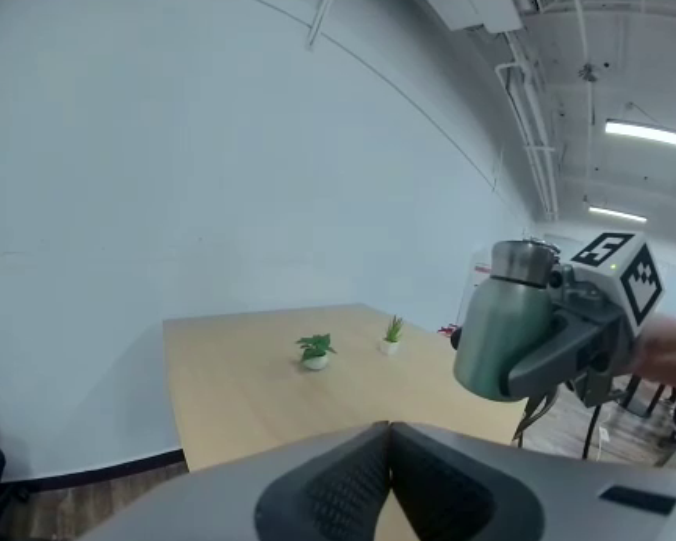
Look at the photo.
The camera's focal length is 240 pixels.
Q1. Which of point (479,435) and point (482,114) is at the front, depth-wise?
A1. point (479,435)

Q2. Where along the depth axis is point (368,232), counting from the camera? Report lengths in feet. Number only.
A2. 4.9

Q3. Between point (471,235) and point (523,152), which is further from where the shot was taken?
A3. point (523,152)

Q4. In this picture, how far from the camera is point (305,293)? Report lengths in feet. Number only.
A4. 4.2

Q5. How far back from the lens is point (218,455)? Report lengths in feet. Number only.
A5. 1.0

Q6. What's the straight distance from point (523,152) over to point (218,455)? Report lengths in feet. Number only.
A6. 16.9

